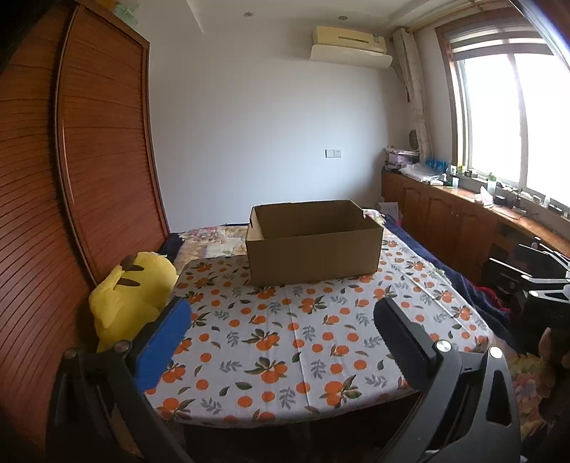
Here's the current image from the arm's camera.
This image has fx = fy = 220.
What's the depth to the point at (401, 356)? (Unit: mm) approximately 73mm
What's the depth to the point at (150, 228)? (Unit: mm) approximately 1048mm
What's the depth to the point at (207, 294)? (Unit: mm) approximately 476mm
